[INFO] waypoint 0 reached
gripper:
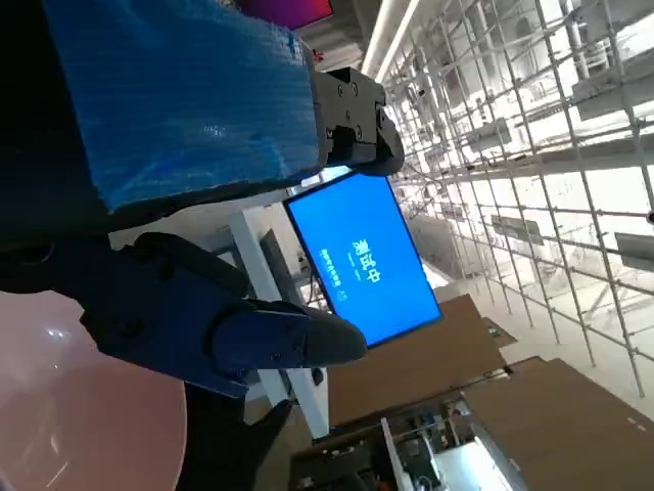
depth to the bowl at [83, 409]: 32.8 centimeters
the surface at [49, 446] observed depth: 29.9 centimeters
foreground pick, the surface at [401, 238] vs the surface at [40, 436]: the surface at [40, 436]
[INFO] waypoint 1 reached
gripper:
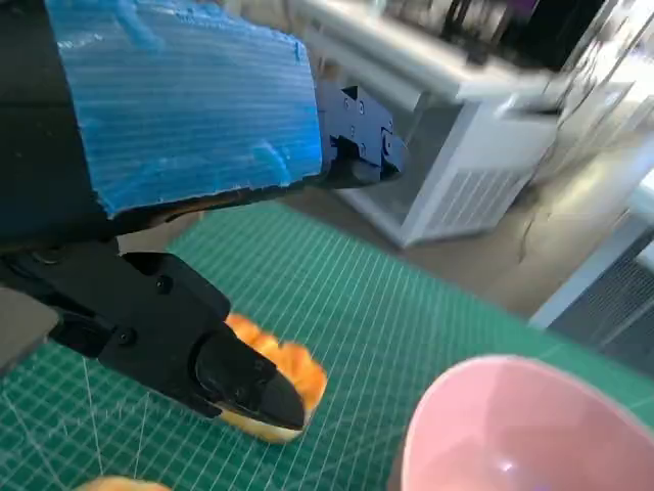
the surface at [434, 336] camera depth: 38.0 centimeters
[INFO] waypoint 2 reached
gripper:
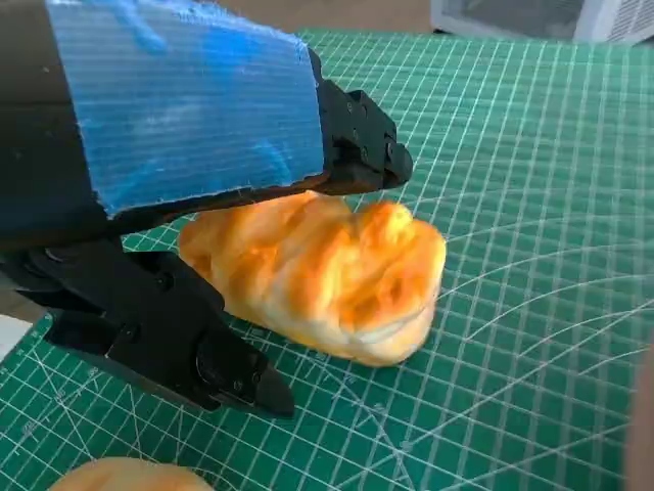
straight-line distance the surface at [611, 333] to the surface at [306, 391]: 11.8 centimeters
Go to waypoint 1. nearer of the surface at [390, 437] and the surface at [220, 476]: the surface at [220, 476]
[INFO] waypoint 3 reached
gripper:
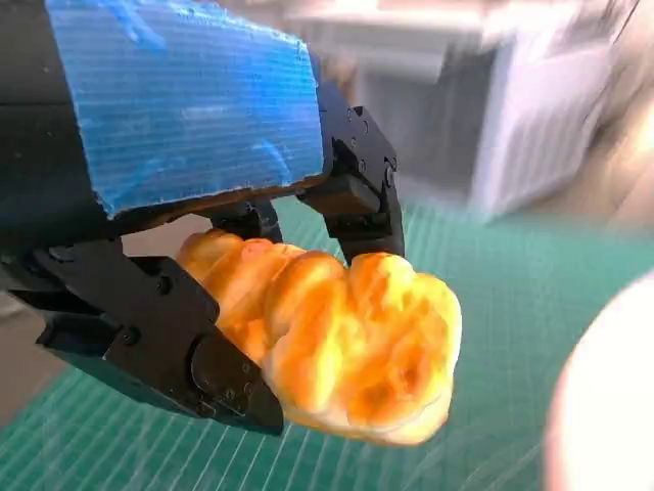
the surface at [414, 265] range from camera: 32.0 centimeters
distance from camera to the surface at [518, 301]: 28.2 centimeters
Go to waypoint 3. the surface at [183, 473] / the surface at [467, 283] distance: 22.1 centimeters
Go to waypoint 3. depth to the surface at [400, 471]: 18.7 centimeters
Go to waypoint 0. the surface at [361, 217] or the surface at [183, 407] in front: the surface at [183, 407]
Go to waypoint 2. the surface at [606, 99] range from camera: 22.3 centimeters
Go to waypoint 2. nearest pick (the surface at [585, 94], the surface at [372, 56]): the surface at [585, 94]
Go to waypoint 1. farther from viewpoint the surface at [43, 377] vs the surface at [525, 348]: the surface at [525, 348]
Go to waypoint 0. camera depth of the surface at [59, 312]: 31.8 centimeters
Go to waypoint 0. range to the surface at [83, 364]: 33.6 centimeters
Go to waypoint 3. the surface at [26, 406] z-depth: 21.8 centimeters
